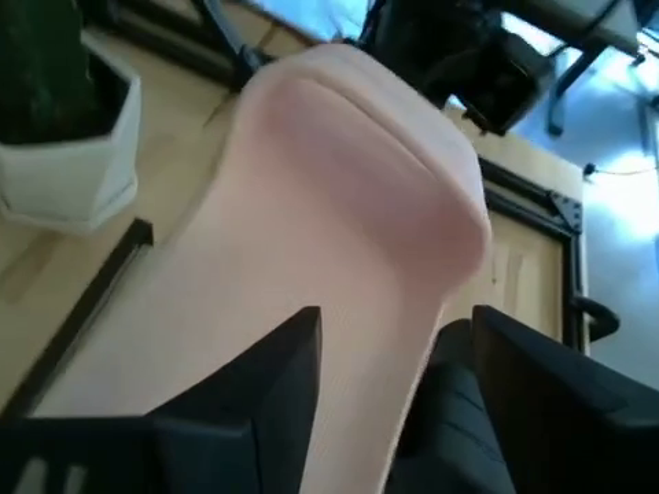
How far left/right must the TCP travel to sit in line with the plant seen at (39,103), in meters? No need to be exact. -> It's 0.25 m left.
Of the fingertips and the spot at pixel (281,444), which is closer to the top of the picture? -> The fingertips are nearer the top of the picture than the spot at pixel (281,444).
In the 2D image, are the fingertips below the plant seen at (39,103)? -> Yes.
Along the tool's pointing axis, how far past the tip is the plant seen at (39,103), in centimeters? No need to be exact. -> Roughly 25 cm.
